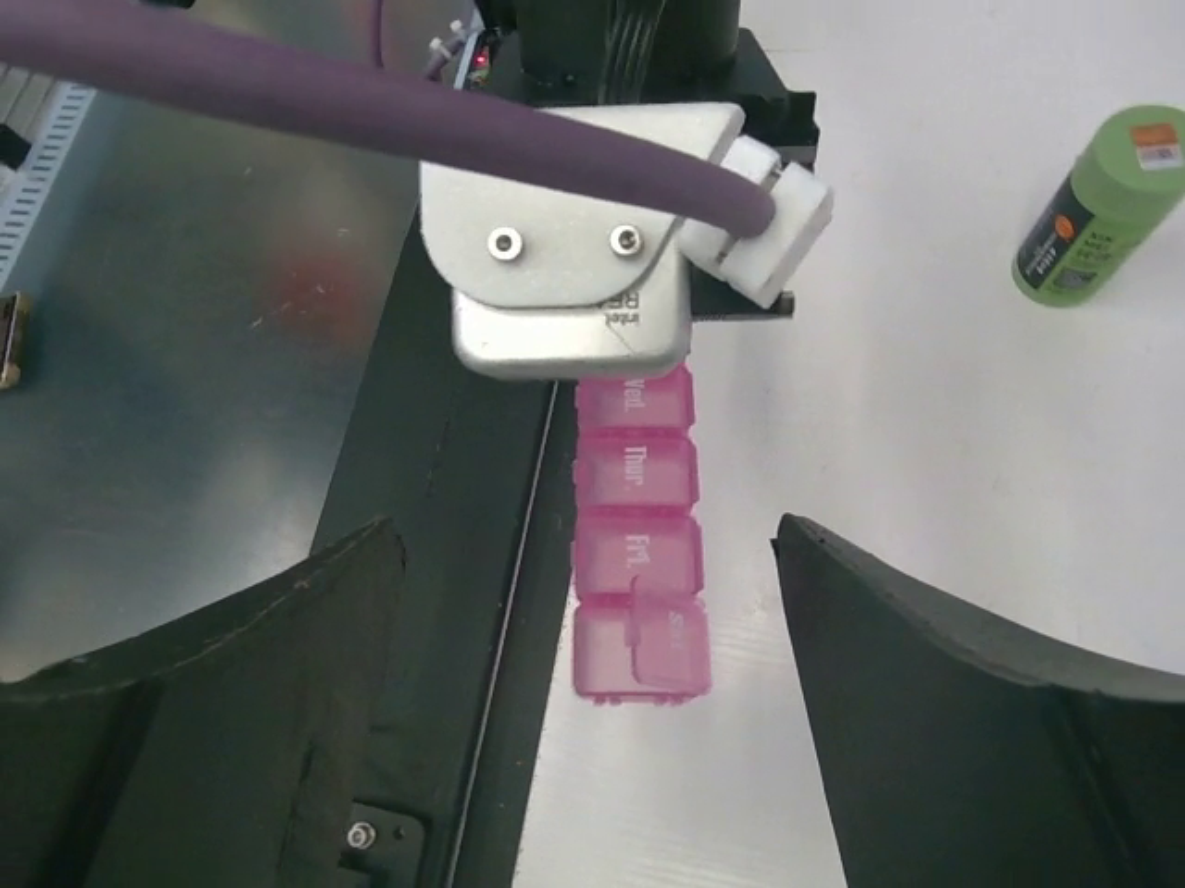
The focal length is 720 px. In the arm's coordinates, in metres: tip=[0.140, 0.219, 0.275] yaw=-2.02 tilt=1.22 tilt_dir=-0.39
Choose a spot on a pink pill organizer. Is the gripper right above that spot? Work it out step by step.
Pink pill organizer: pixel (639, 646)
Going straight down, the gripper lands at: (633, 593)
Error right in the picture: about 0.002 m
Error up in the picture: about -0.017 m
Picture right, in the arm's axes = (cos(yaw), sin(yaw)) = (cos(-2.02), sin(-2.02)) = (-0.434, -0.901)
Picture up, in the arm's axes = (-sin(yaw), cos(yaw)) = (0.901, -0.434)
Move = error right * picture right + error up * picture up = 0.002 * (-0.434, -0.901) + (-0.017) * (0.901, -0.434) = (-0.016, 0.006) m
Goal = tip + move = (0.140, 0.219) + (-0.016, 0.006) = (0.124, 0.225) m
Length of the move = sqrt((-0.016)^2 + 0.006^2) = 0.017 m
Lined up (within 0.02 m)? 0.017 < 0.02, so yes
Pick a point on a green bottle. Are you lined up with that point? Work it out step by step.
Green bottle: pixel (1124, 184)
Going straight down, the gripper lands at: (633, 593)
Error right in the picture: about 0.221 m
Error up in the picture: about 0.190 m
Picture right, in the arm's axes = (cos(yaw), sin(yaw)) = (cos(-2.02), sin(-2.02)) = (-0.434, -0.901)
Picture up, in the arm's axes = (-sin(yaw), cos(yaw)) = (0.901, -0.434)
Move = error right * picture right + error up * picture up = 0.221 * (-0.434, -0.901) + 0.190 * (0.901, -0.434) = (0.075, -0.282) m
Goal = tip + move = (0.140, 0.219) + (0.075, -0.282) = (0.215, -0.063) m
Length of the move = sqrt(0.075^2 + (-0.282)^2) = 0.292 m
Lined up (within 0.02 m)? 0.292 >= 0.02, so no
